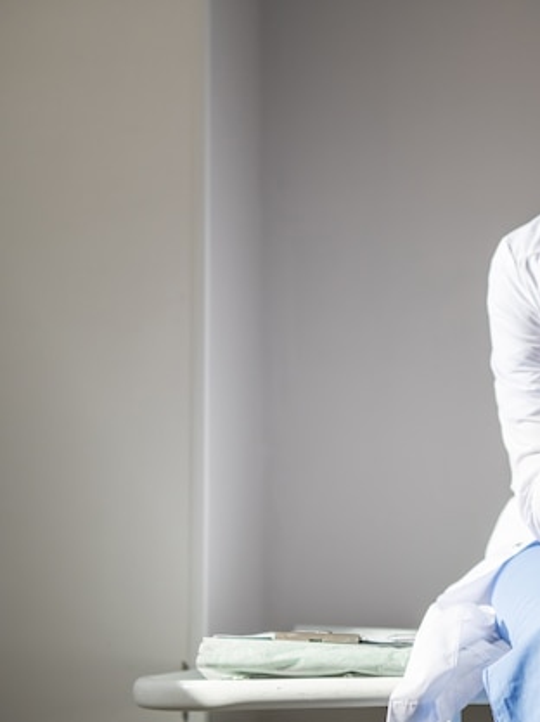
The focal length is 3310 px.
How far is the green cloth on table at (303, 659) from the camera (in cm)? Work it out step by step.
Endpoints: (196, 656), (408, 656)
Physical size ≈ 22.5 cm
Size in the image = 408 − 196 = 212 px
Distance from the camera = focal length × physical size ÷ size in the image = 3310 × 22.5 ÷ 212 = 351.3 cm
